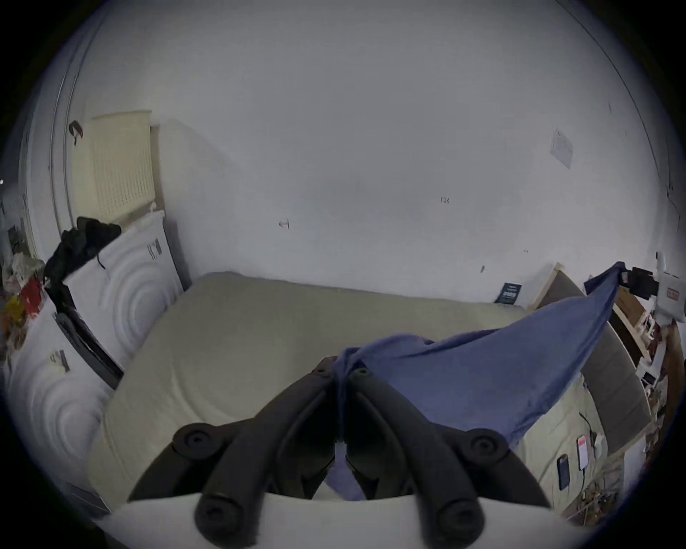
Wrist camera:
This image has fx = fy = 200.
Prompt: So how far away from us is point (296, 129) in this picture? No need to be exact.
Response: 606 millimeters

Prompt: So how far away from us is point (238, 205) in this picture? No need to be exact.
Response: 770 millimeters

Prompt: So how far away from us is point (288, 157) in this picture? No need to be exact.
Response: 665 millimeters

